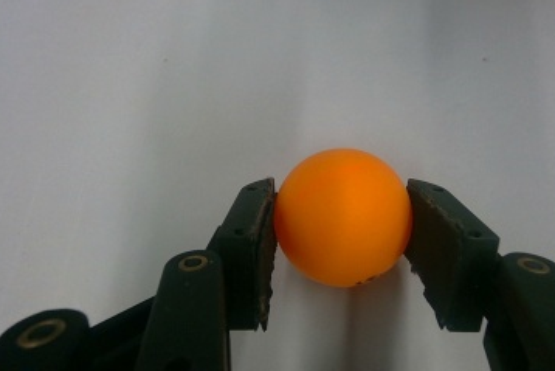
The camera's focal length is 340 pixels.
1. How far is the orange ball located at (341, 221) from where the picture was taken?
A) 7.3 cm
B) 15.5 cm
A
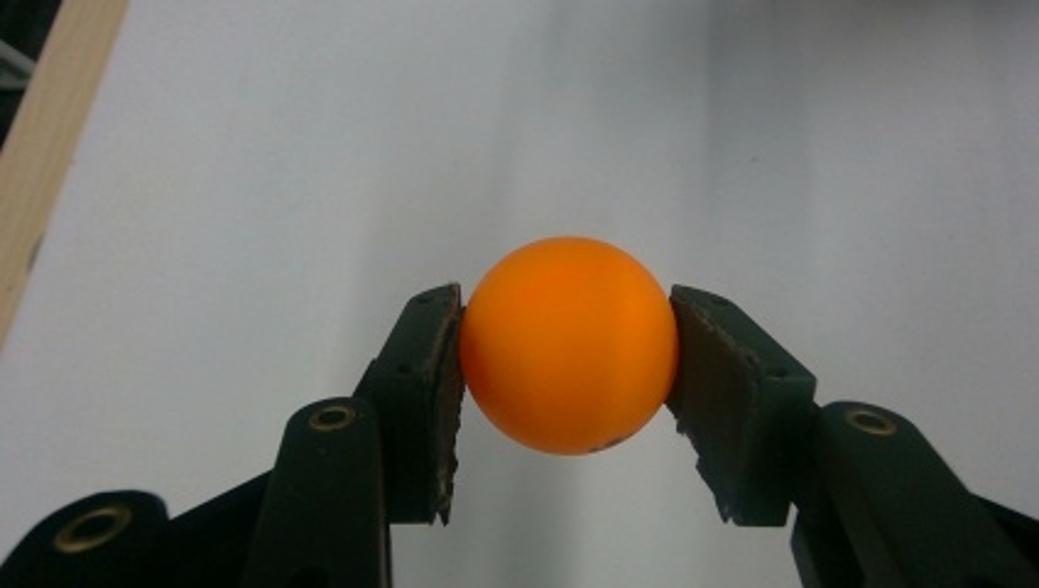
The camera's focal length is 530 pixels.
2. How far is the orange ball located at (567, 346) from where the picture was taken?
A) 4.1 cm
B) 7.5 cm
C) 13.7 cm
B
